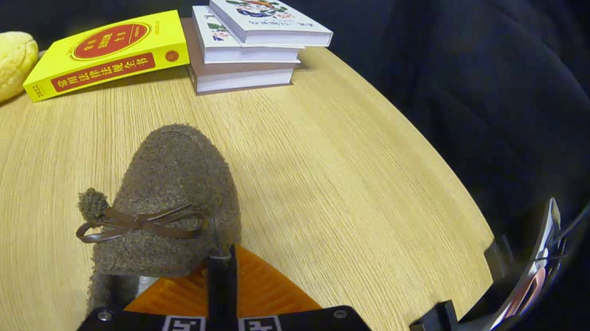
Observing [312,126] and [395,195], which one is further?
[312,126]

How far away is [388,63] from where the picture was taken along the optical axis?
82.7 cm

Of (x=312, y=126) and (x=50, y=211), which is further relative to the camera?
(x=312, y=126)

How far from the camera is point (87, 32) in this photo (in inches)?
11.87

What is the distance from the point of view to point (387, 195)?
272 mm

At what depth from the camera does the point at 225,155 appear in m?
0.27

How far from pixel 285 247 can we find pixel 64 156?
0.851 feet

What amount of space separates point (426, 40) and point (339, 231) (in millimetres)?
729

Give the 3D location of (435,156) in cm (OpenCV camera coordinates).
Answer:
(20.1, -0.9, 33.1)

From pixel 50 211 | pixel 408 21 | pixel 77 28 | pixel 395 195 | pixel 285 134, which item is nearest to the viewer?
pixel 50 211

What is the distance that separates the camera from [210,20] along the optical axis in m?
0.38

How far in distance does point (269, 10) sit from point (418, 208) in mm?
435

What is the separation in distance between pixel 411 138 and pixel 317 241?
221mm

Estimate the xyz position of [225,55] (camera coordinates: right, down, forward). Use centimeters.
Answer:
(-9.3, -18.2, 33.4)

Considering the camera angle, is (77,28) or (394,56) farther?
(394,56)

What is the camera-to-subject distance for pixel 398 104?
0.85 meters

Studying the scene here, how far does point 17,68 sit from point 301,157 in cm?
43.5

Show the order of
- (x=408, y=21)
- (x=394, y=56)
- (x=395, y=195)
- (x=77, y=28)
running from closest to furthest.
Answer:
(x=395, y=195) → (x=77, y=28) → (x=408, y=21) → (x=394, y=56)

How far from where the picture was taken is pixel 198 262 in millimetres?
110

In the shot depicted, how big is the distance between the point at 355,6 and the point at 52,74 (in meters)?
0.81

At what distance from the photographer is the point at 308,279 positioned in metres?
0.20

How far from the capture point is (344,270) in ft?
0.68

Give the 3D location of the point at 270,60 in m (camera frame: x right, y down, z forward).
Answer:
(-0.031, -0.185, 0.376)
